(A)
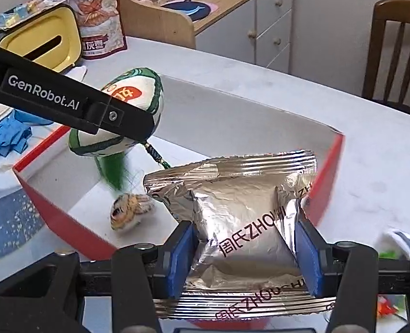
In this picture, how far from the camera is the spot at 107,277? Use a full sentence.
From the lens, the spot at 107,277 is about 8.9 cm away.
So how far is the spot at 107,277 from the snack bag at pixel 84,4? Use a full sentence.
As the crow flies, the spot at 107,277 to the snack bag at pixel 84,4 is 67.3 cm.
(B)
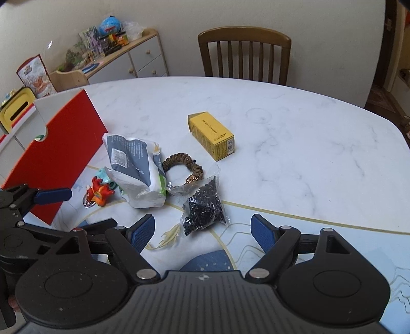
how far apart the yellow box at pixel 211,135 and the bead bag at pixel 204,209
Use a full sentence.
The vector from the yellow box at pixel 211,135 to the bead bag at pixel 204,209 has a length of 10.1 cm.
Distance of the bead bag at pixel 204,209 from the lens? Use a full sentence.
The bead bag at pixel 204,209 is at a depth of 18.6 cm.
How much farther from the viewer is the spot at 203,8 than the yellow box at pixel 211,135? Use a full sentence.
The distance from the camera to the spot at 203,8 minus the distance to the yellow box at pixel 211,135 comes out to 49.0 cm.
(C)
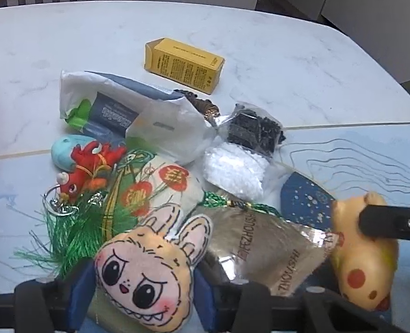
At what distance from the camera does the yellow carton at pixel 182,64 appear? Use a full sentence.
The camera sees the yellow carton at pixel 182,64 at a depth of 34.2 cm.
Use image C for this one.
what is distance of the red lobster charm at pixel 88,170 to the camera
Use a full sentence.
The distance from the camera to the red lobster charm at pixel 88,170 is 22.6 cm.
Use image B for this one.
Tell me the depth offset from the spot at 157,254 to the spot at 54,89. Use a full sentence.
The depth offset of the spot at 54,89 relative to the spot at 157,254 is 35.3 cm.
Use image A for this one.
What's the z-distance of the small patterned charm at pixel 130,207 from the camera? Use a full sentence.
The range from the camera to the small patterned charm at pixel 130,207 is 39.4 cm.
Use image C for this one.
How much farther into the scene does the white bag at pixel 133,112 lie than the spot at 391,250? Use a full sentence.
The range offset of the white bag at pixel 133,112 beyond the spot at 391,250 is 5.8 cm.
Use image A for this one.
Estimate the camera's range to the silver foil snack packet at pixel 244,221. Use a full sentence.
Looking through the camera, the silver foil snack packet at pixel 244,221 is about 13.7 cm away.
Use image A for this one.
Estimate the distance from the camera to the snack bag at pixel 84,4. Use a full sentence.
The camera's distance to the snack bag at pixel 84,4 comes out to 62.9 cm.
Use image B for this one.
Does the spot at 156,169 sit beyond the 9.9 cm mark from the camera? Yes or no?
Yes
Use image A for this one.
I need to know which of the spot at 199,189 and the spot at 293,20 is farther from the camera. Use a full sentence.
When the spot at 199,189 and the spot at 293,20 are compared by camera distance, the farther is the spot at 293,20.
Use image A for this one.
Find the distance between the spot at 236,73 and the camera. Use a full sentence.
Looking through the camera, the spot at 236,73 is about 62.3 cm away.
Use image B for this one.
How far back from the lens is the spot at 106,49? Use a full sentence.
Looking through the camera, the spot at 106,49 is about 77.6 cm away.
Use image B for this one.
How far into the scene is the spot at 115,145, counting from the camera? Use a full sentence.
The camera sees the spot at 115,145 at a depth of 21.3 cm.
